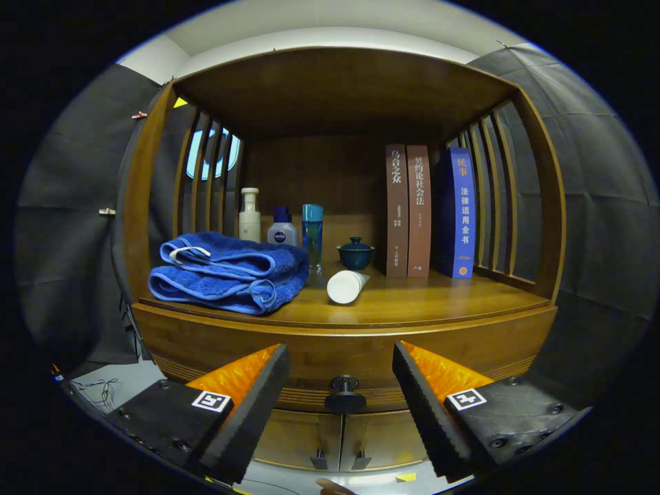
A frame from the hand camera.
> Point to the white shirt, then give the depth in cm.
I can't tell, because I don't see any white shirt.
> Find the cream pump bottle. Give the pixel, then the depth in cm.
[249, 214], 43 cm
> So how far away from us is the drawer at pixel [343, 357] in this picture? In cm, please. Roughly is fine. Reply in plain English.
Roughly 18 cm.
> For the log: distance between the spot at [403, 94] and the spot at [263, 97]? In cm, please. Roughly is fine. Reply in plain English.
They're about 27 cm apart.
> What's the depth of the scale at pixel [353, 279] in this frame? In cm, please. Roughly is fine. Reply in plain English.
I don't see any scale in this image.
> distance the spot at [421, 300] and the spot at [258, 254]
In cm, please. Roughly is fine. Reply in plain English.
Looks like 21 cm.
